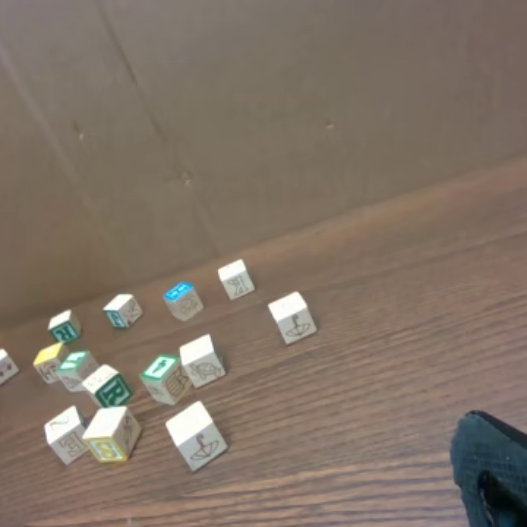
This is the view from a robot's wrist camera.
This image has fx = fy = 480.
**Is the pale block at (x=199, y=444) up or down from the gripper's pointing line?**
down

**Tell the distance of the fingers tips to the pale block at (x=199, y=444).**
~25.6 centimetres

